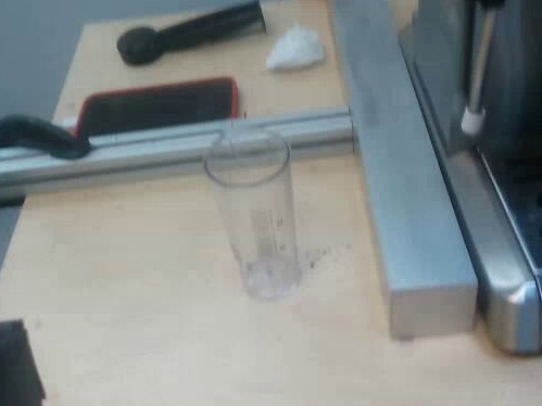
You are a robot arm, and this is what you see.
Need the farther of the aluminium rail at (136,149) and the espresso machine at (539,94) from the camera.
The aluminium rail

